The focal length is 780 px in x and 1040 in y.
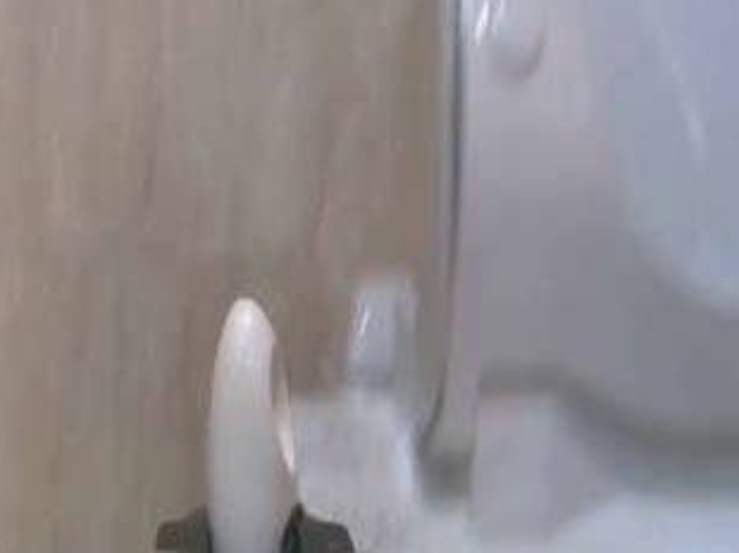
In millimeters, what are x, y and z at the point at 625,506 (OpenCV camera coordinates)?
(167, 116, 554)

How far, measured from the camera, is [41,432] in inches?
30.12

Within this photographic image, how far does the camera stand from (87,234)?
2.566ft

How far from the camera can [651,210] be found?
0.592 meters

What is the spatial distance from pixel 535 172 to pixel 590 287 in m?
0.065

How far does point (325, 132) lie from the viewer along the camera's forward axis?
834 mm

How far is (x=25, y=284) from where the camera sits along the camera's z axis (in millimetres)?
769

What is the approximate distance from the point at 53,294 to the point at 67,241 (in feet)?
0.147

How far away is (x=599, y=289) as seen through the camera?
0.517 m

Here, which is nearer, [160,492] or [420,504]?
[420,504]

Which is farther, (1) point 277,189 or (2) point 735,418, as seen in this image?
(1) point 277,189

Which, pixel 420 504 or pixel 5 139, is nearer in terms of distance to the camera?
pixel 420 504

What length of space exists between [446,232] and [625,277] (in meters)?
0.114

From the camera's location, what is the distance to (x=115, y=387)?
0.780 meters

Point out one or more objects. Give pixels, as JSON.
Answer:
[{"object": "toilet brush", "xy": [246, 411]}]

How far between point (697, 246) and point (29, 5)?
2.126 ft

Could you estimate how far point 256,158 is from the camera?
81.7cm

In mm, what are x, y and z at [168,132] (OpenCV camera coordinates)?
(-218, -117, 800)
